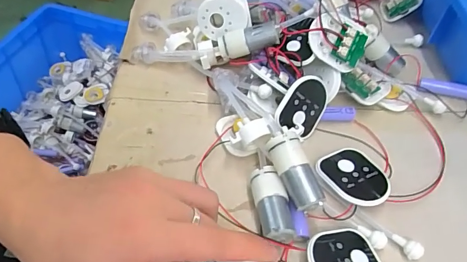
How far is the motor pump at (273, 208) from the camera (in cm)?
29.8
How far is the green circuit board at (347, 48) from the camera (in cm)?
36.6
